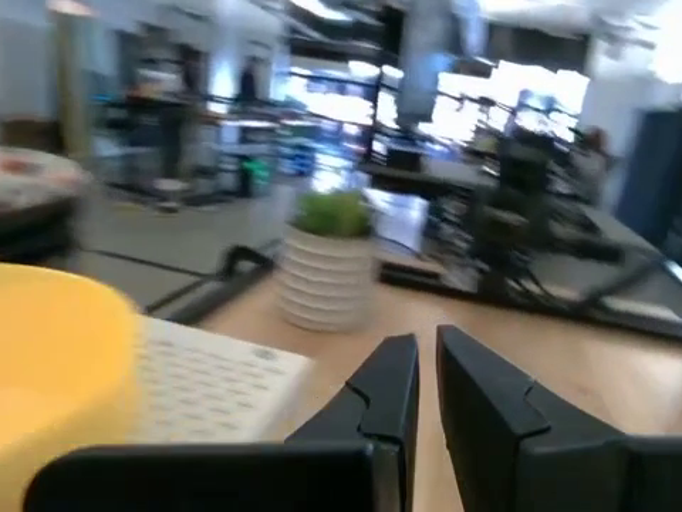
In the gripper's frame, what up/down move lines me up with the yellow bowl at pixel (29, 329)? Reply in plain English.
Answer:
For the arm to point straight at the yellow bowl at pixel (29, 329), its up/down shift in the end effector's frame is 20 millimeters down.
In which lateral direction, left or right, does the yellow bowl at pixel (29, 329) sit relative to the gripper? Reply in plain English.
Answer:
Relative to the end effector, the yellow bowl at pixel (29, 329) falls on the left.
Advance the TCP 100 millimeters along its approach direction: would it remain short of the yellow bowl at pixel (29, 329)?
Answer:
No.
